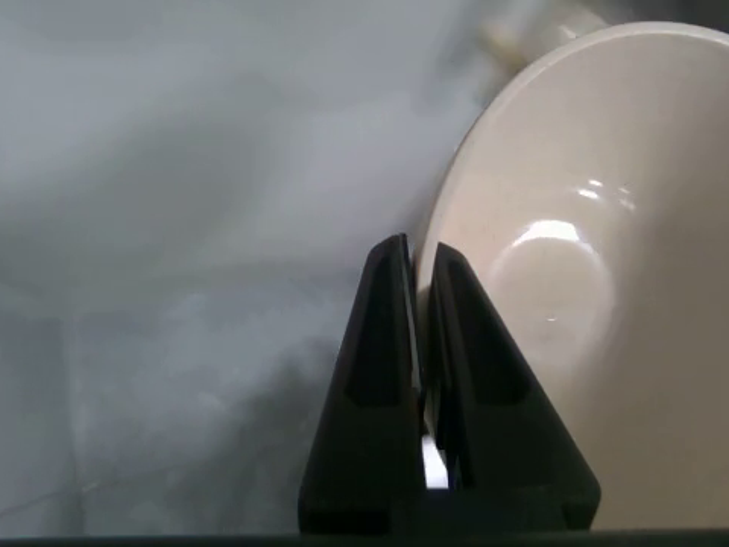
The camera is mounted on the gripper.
Pixel <142, 515> sits 660 millimeters from the camera.
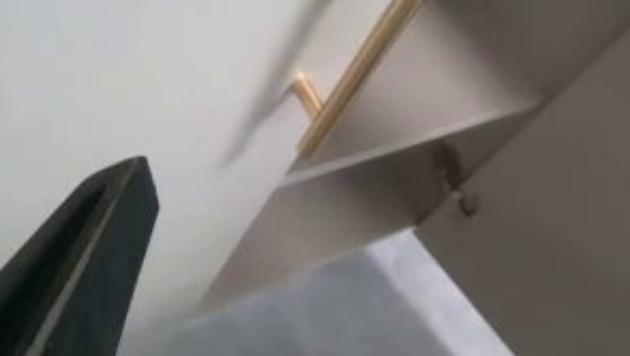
Pixel <526, 200> sits 773 millimeters from the camera.
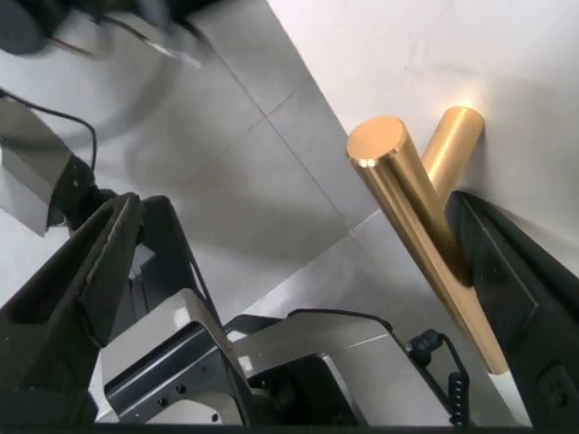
Pixel <374, 227> sits 899 millimeters from the camera.
